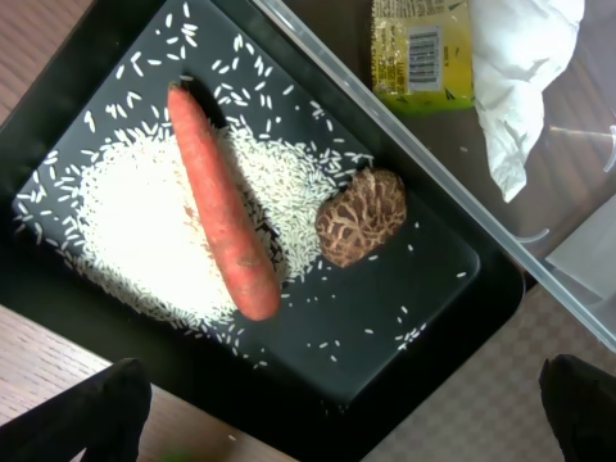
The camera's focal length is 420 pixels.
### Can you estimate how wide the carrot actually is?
2.4 cm

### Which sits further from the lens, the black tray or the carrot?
the black tray

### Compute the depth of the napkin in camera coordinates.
22.5 cm

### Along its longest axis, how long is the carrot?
13.3 cm

